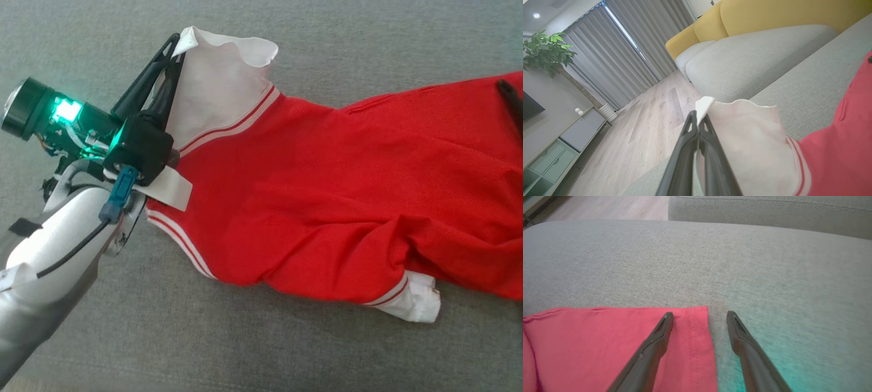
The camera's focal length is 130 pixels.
Which is nearest the camera out of the yellow-backed sofa at <768, 16> and the spot at pixel <703, 29>?
yellow-backed sofa at <768, 16>

What depth does the camera see the spot at pixel <635, 46> at in centimetres? Number only.
305

Tell me which of the spot at pixel <609, 133> and the spot at pixel <746, 42> sits nearer to the lens.
spot at pixel <746, 42>

Given the spot at pixel <640, 165> and the spot at pixel <576, 87>, return the one farther from the camera.
spot at pixel <576, 87>

